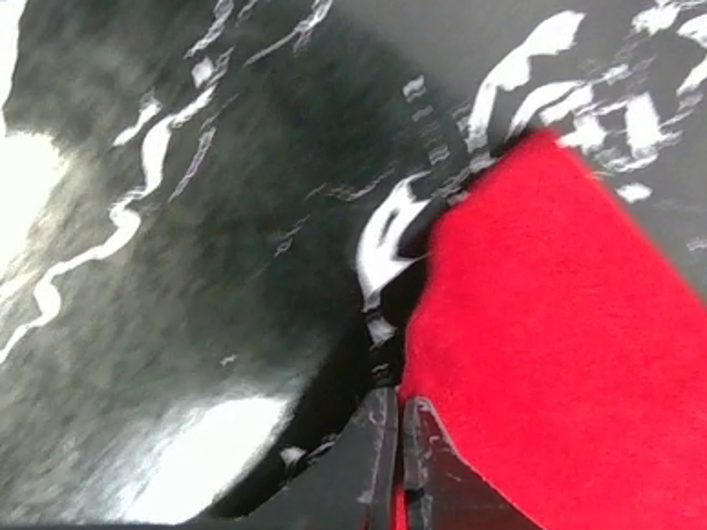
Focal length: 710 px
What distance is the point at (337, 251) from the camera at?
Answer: The estimated depth of the point at (337, 251) from the camera is 16.7 centimetres.
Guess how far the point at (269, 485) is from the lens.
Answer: The depth of the point at (269, 485) is 17.8 centimetres.
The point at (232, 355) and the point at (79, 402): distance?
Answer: The segment joining the point at (232, 355) and the point at (79, 402) has a length of 3.6 centimetres.
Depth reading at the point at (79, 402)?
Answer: The distance between the lens and the point at (79, 402) is 16.5 centimetres.
